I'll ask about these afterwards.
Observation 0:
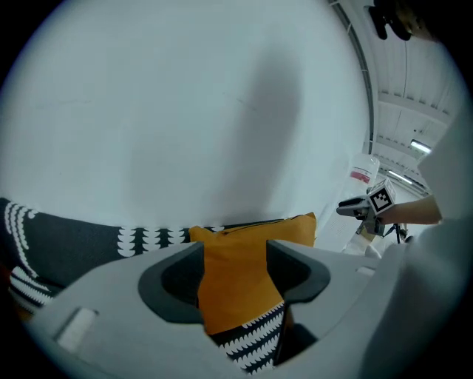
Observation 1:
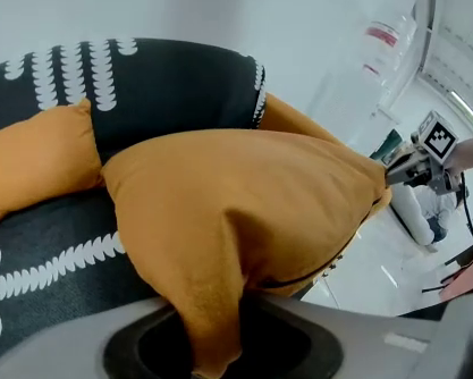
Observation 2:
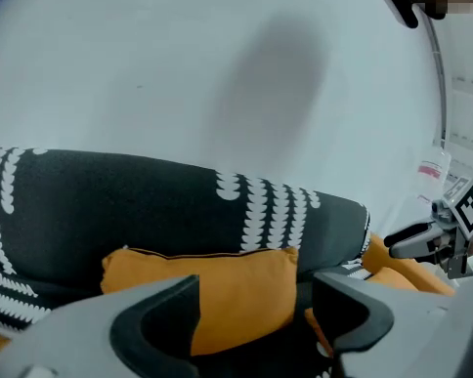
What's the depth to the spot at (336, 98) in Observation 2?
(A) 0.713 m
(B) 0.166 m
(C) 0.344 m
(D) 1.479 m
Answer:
C
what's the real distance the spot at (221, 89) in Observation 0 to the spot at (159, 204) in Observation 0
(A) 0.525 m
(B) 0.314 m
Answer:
B
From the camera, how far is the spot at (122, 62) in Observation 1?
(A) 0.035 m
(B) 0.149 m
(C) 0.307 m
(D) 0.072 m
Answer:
C
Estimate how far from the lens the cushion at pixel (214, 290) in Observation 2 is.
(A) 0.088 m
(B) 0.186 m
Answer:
B
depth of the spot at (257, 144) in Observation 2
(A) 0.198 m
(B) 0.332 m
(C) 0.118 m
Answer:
B
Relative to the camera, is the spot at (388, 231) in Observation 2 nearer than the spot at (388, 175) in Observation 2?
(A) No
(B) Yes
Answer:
A
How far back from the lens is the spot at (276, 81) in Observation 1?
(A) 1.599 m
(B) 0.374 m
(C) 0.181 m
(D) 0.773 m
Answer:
D
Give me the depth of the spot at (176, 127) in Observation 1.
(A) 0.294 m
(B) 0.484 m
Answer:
B
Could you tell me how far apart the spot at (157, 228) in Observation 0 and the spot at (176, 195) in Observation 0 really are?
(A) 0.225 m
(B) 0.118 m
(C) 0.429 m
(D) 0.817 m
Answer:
B
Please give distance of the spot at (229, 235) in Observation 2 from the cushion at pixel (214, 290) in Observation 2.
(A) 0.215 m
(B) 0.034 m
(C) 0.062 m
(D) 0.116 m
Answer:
D
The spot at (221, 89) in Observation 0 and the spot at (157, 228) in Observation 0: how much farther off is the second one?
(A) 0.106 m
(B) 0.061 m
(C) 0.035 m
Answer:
B
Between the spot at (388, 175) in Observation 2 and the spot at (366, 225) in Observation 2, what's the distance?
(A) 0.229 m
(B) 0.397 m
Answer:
B
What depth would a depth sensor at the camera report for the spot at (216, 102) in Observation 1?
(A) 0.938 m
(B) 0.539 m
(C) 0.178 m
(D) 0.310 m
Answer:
B
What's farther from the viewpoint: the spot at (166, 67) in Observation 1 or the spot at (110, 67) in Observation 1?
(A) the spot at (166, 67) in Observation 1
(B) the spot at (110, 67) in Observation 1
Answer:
A
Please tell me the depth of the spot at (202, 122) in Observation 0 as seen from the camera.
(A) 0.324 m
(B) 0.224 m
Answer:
B
